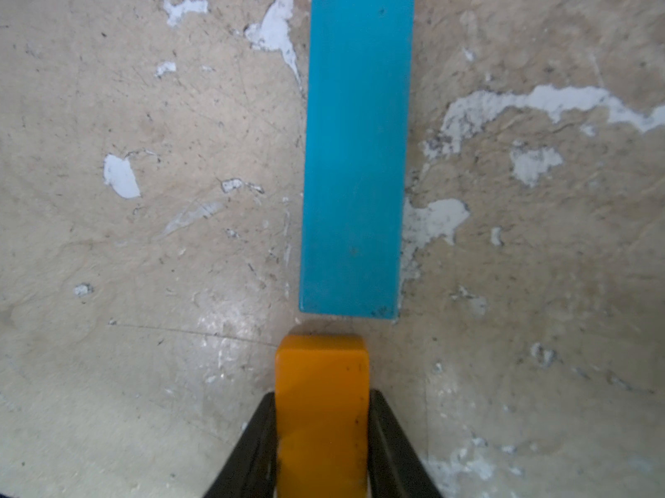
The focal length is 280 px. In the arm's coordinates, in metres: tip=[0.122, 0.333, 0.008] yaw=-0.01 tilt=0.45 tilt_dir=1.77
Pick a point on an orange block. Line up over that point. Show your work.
Orange block: at (320, 364)
Where the gripper would land: (321, 408)
Error right in the picture ≈ 0.001 m
Error up in the picture ≈ 0.018 m
Picture right, in the arm's axes = (cos(yaw), sin(yaw)) = (cos(-0.01), sin(-0.01)) = (1.000, -0.010)
Picture up, in the arm's axes = (-sin(yaw), cos(yaw)) = (0.010, 1.000)
Move = error right × picture right + error up × picture up = 0.001 × (1.000, -0.010) + 0.018 × (0.010, 1.000) = (0.001, 0.018) m
Target = tip + move = (0.122, 0.333) + (0.001, 0.018) = (0.123, 0.351) m
Length of the move = √(0.001² + 0.018²) = 0.018 m
Lined up before the move (within 0.02 m)? 0.018 < 0.02, so yes
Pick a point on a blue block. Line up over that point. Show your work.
Blue block: at (359, 71)
Where the gripper would land: (321, 408)
Error right in the picture ≈ 0.011 m
Error up in the picture ≈ 0.098 m
Picture right, in the arm's axes = (cos(yaw), sin(yaw)) = (cos(-0.01), sin(-0.01)) = (1.000, -0.010)
Picture up, in the arm's axes = (-sin(yaw), cos(yaw)) = (0.010, 1.000)
Move = error right × picture right + error up × picture up = 0.011 × (1.000, -0.010) + 0.098 × (0.010, 1.000) = (0.012, 0.098) m
Target = tip + move = (0.122, 0.333) + (0.012, 0.098) = (0.134, 0.431) m
Length of the move = √(0.012² + 0.098²) = 0.099 m
Lined up before the move (within 0.02 m)? 0.099 ≥ 0.02, so no
